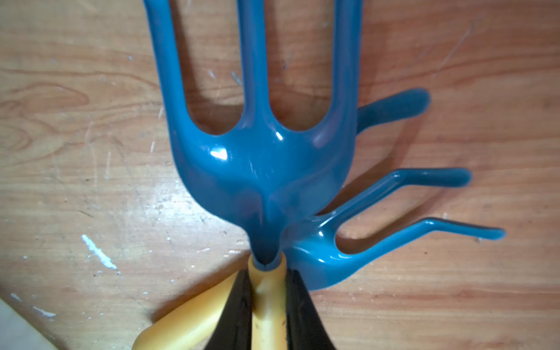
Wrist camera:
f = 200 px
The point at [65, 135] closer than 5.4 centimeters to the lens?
No
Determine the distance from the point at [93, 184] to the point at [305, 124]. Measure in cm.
About 10.9 centimeters apart.
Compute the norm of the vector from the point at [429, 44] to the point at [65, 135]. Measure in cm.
It comes to 15.4 centimeters.
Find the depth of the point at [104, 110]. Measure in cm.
It's about 8.4 centimeters away.
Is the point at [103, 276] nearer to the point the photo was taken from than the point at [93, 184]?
No
